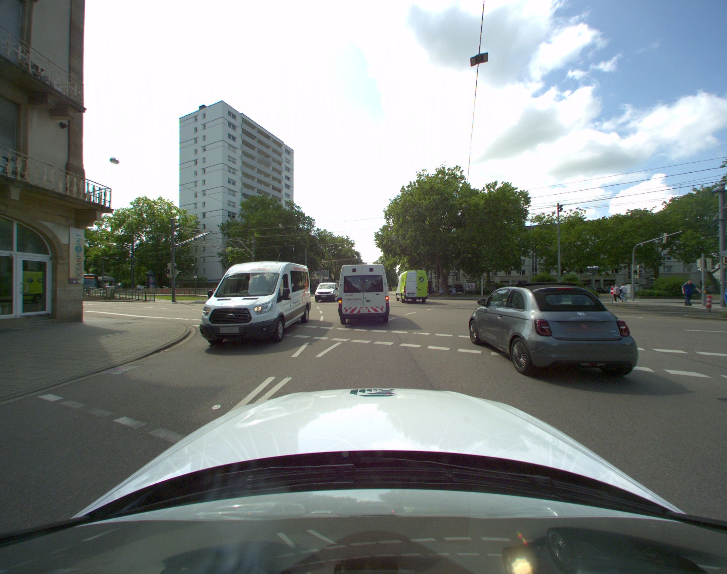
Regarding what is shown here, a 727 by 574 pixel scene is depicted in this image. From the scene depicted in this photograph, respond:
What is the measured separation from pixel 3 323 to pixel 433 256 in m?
46.5

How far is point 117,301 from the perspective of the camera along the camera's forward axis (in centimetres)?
2835

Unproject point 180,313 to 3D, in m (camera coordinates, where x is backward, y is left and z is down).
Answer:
(-17.01, 11.75, 1.72)

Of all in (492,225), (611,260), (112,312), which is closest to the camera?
(112,312)

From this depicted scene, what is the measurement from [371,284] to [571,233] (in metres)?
63.4

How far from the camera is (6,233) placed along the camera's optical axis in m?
9.10

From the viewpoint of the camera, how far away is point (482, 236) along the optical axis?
3679 centimetres

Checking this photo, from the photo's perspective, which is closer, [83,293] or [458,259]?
[83,293]

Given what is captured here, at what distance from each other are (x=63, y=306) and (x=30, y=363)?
7.10 metres

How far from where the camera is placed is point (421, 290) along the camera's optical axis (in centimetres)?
2110

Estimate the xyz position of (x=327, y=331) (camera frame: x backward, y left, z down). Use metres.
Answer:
(-9.29, 1.41, 1.54)

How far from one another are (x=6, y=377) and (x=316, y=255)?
191 feet

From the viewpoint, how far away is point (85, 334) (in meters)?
8.39

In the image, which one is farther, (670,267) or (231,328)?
(670,267)

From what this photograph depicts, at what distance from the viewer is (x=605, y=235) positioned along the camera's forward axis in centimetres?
5671

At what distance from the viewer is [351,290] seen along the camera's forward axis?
12.6 m

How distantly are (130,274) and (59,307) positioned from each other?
61704 millimetres

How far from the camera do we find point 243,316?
7.26 metres

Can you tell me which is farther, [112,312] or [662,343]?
[112,312]

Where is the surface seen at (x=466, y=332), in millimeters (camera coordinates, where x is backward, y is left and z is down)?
(-8589, -3099, 1468)

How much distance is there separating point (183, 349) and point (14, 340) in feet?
15.1

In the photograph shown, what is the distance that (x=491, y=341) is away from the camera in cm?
608

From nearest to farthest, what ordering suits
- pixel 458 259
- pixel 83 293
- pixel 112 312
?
pixel 83 293
pixel 112 312
pixel 458 259
